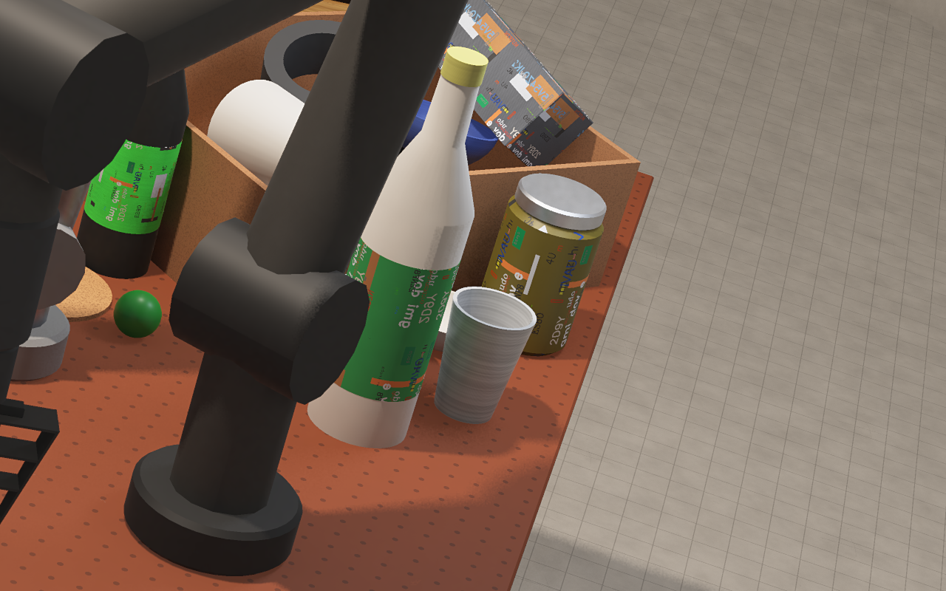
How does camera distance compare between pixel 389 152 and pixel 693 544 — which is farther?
pixel 693 544

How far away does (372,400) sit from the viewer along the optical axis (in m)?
2.144

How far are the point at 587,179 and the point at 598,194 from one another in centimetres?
8.7

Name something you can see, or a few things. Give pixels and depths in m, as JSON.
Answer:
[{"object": "bottle", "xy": [408, 267], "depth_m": 2.098}]

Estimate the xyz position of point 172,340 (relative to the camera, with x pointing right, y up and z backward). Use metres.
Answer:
(-0.226, -0.034, -2.227)

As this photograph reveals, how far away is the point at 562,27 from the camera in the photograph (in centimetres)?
501.5

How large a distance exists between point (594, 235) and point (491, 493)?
0.279 meters

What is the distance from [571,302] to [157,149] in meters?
0.358

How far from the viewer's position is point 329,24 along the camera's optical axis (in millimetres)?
2493

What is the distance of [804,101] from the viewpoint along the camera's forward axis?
502.7 cm

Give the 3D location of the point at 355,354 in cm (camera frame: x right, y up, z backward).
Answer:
(-8.5, -4.2, -213.3)

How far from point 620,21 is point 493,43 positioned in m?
2.659

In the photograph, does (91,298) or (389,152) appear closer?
(389,152)

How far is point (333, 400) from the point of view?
215.4 cm

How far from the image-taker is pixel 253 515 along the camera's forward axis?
1961mm

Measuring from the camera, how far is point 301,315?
1871mm

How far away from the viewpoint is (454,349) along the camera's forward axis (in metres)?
2.218

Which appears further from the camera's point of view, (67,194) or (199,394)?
(67,194)
